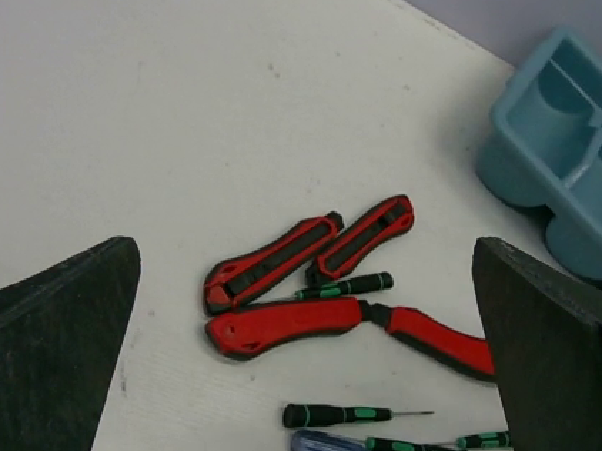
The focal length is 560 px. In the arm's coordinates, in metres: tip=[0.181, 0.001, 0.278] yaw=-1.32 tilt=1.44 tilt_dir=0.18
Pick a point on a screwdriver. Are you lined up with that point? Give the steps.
Screwdriver: pixel (317, 446)
Going straight down, the gripper lands at: (118, 410)
Error right in the picture: about 0.146 m
Error up in the picture: about -0.015 m
Picture right, in the arm's axes = (cos(yaw), sin(yaw)) = (cos(-1.32), sin(-1.32)) = (0.248, -0.969)
Picture up, in the arm's axes = (-sin(yaw), cos(yaw)) = (0.969, 0.248)
Move = error right * picture right + error up * picture up = 0.146 * (0.248, -0.969) + (-0.015) * (0.969, 0.248) = (0.022, -0.145) m
Goal = tip + move = (0.181, 0.001) + (0.022, -0.145) = (0.203, -0.144) m
Distance to move = sqrt(0.022^2 + (-0.145)^2) = 0.147 m
Lined up (within 0.02 m)? 0.147 >= 0.02, so no
